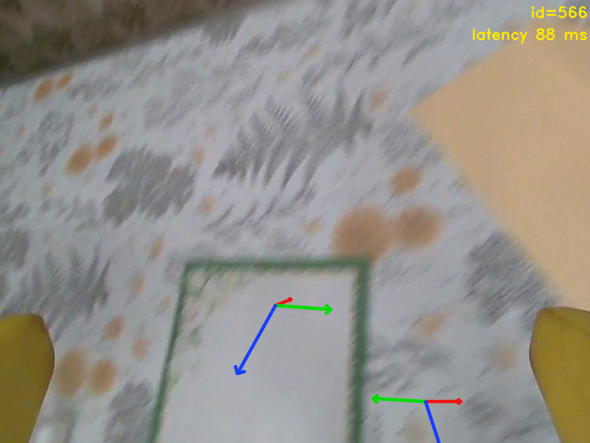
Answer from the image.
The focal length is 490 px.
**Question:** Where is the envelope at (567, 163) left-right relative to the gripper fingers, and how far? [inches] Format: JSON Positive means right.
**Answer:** {"right_in": 7.4}

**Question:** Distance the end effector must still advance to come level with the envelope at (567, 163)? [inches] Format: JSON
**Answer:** {"answer_in": 8.5}

